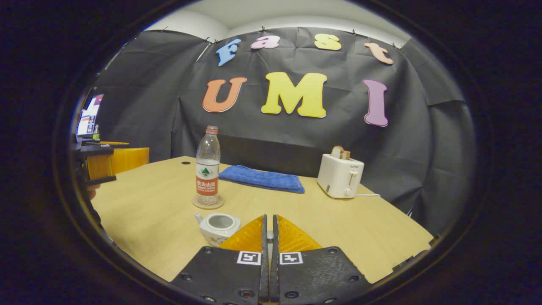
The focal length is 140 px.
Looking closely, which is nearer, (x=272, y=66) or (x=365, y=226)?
(x=365, y=226)

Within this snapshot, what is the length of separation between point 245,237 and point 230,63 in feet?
3.683

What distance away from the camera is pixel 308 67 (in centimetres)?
60.0

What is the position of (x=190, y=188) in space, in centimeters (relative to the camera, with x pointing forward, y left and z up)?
(43.7, 27.6, -9.2)

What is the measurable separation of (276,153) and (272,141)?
0.267ft

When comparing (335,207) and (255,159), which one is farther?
(255,159)

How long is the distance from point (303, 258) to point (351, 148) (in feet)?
2.332

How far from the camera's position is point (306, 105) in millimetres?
655

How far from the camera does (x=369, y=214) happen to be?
1.093 feet

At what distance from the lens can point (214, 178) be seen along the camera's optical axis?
32.9 cm

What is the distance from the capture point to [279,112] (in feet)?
2.360

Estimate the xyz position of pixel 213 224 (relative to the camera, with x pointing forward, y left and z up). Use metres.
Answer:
(0.199, 0.090, -0.110)

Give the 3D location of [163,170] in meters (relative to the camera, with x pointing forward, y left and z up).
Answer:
(0.567, 0.539, -0.028)

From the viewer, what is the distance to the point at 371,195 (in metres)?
0.492

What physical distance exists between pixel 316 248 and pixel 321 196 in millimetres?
465

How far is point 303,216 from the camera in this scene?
35.5cm

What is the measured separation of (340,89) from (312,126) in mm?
294

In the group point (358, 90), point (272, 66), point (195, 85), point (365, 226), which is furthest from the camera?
point (195, 85)

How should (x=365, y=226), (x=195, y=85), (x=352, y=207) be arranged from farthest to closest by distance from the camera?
(x=195, y=85), (x=352, y=207), (x=365, y=226)

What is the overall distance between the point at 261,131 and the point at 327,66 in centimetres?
60.4

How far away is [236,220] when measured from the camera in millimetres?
209

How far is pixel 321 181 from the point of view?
24.22 inches

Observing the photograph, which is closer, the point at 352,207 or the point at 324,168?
the point at 352,207
